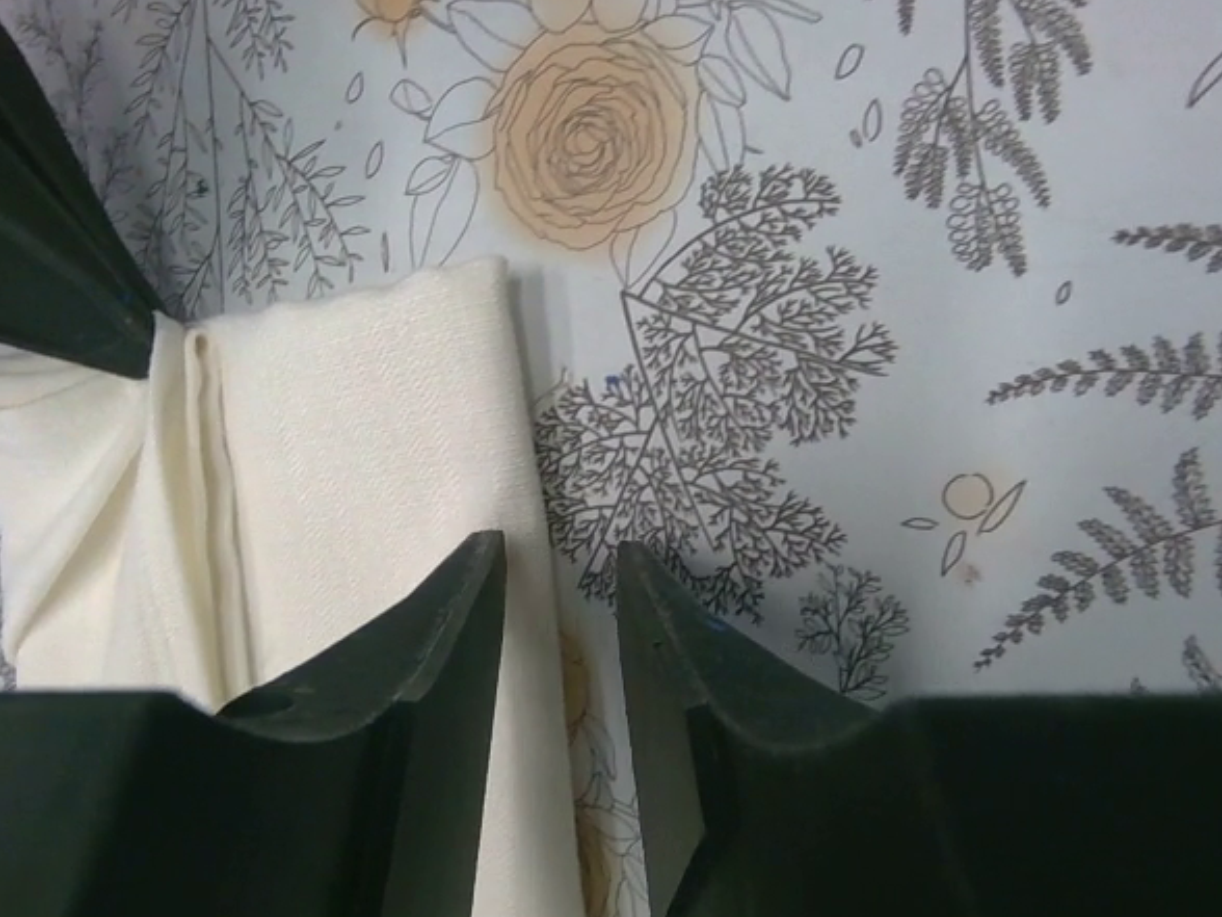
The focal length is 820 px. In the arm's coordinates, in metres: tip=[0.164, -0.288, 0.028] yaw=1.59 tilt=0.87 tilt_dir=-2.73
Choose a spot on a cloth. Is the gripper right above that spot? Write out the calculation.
Cloth: at (210, 516)
Where the gripper would land: (581, 544)
Offset right in the picture: about -0.088 m
Offset up in the picture: about 0.001 m
Picture right, in the arm's axes = (cos(yaw), sin(yaw)) = (cos(1.59), sin(1.59)) = (-0.019, 1.000)
Picture up, in the arm's axes = (-sin(yaw), cos(yaw)) = (-1.000, -0.019)
Move = offset right * picture right + offset up * picture up = -0.088 * (-0.019, 1.000) + 0.001 * (-1.000, -0.019) = (0.001, -0.088) m
Goal = tip + move = (0.164, -0.288) + (0.001, -0.088) = (0.165, -0.376) m
Distance to move = sqrt(0.001^2 + (-0.088)^2) = 0.088 m
Lined up (within 0.02 m)? 0.088 >= 0.02, so no
